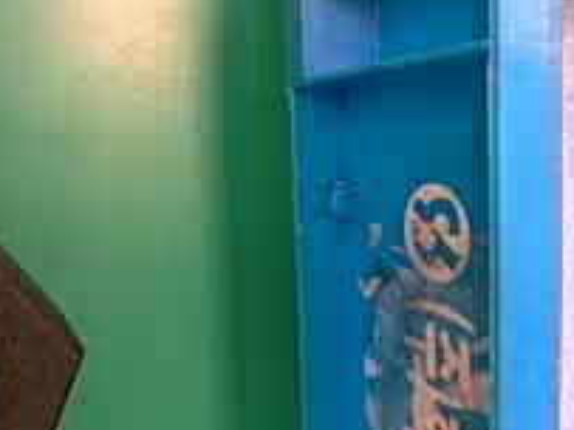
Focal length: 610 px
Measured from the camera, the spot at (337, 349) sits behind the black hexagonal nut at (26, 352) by 84 mm.
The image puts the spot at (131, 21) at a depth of 200 mm.
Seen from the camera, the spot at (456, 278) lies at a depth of 185 mm.
